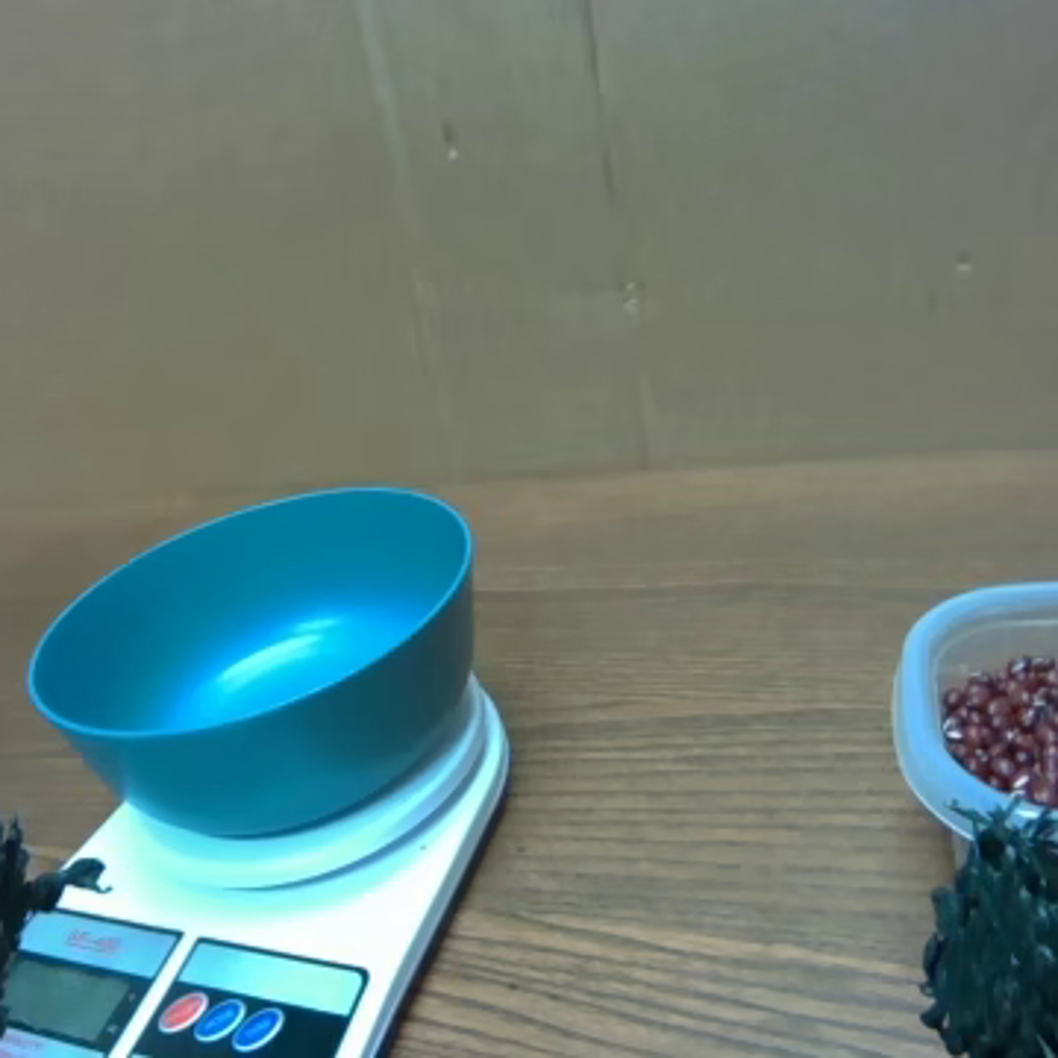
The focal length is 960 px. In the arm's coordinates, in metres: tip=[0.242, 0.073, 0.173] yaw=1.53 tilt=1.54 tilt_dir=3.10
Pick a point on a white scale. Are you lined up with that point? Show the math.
White scale: pixel (248, 944)
Where the gripper would land if it went straight down: below the picture
Error right in the picture: about -0.116 m
Error up in the picture: about 0.147 m
Picture right, in the arm's axes = (cos(yaw), sin(yaw)) = (cos(1.53), sin(1.53)) = (0.041, 0.999)
Picture up, in the arm's axes = (-sin(yaw), cos(yaw)) = (-0.999, 0.041)
Move = error right * picture right + error up * picture up = -0.116 * (0.041, 0.999) + 0.147 * (-0.999, 0.041) = (-0.152, -0.110) m
New position = tip + move = (0.242, 0.073) + (-0.152, -0.110) = (0.090, -0.037) m
Length of the move = sqrt((-0.152)^2 + (-0.110)^2) = 0.188 m
Lined up (within 0.02 m)? 0.188 >= 0.02, so no
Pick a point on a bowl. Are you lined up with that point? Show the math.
Bowl: pixel (248, 674)
Where the gripper would land if it went straight down: below the picture
Error right in the picture: about -0.141 m
Error up in the picture: about 0.277 m
Picture right, in the arm's axes = (cos(yaw), sin(yaw)) = (cos(1.53), sin(1.53)) = (0.041, 0.999)
Picture up, in the arm's axes = (-sin(yaw), cos(yaw)) = (-0.999, 0.041)
Move = error right * picture right + error up * picture up = -0.141 * (0.041, 0.999) + 0.277 * (-0.999, 0.041) = (-0.283, -0.130) m
New position = tip + move = (0.242, 0.073) + (-0.283, -0.130) = (-0.041, -0.057) m
Length of the move = sqrt((-0.283)^2 + (-0.130)^2) = 0.311 m
Lined up (within 0.02 m)? 0.311 >= 0.02, so no
